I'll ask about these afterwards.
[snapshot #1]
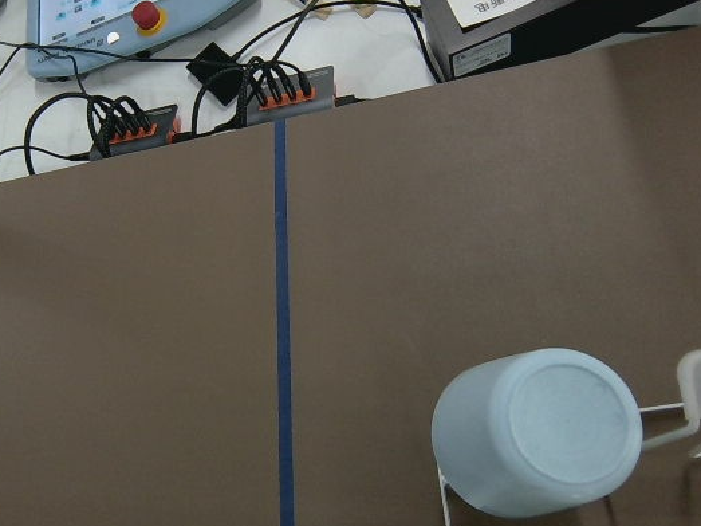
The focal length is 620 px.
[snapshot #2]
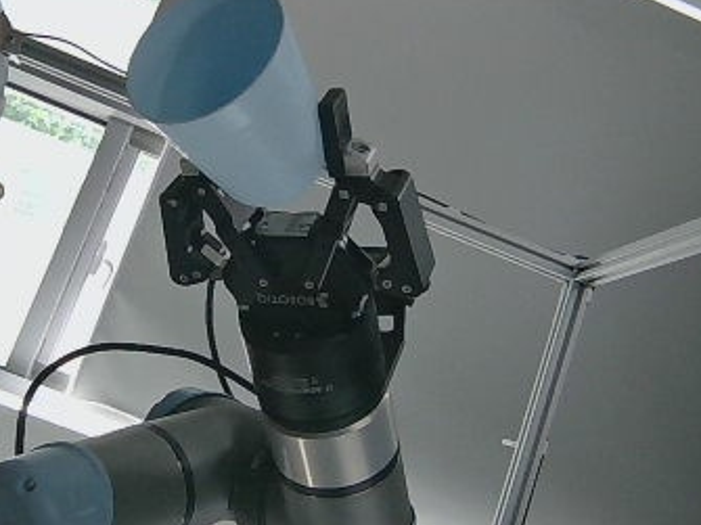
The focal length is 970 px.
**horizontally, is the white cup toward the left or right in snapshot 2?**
left

